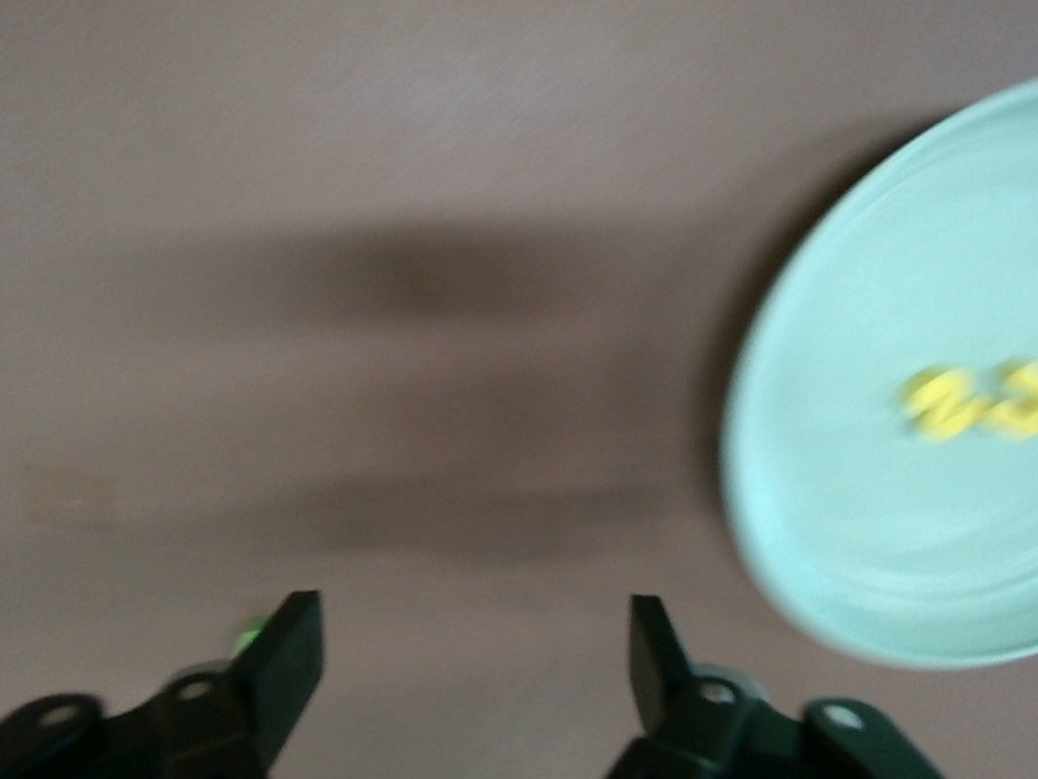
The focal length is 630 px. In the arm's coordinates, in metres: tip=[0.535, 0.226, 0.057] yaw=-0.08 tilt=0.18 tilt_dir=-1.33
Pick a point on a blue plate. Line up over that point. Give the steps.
Blue plate: at (881, 421)
Going straight down, the gripper lands at: (480, 505)
Gap right in the picture: about 0.142 m
Gap up in the picture: about 0.030 m
Picture right, in the arm's axes = (cos(yaw), sin(yaw)) = (cos(-0.08), sin(-0.08)) = (0.997, -0.080)
Picture up, in the arm's axes = (-sin(yaw), cos(yaw)) = (0.080, 0.997)
Move = gap right * picture right + gap up * picture up = 0.142 * (0.997, -0.080) + 0.030 * (0.080, 0.997) = (0.144, 0.019) m
Target = tip + move = (0.535, 0.226) + (0.144, 0.019) = (0.679, 0.245) m
Distance to move = sqrt(0.144^2 + 0.019^2) = 0.145 m
Lined up to begin with (within 0.02 m)? 0.145 >= 0.02, so no
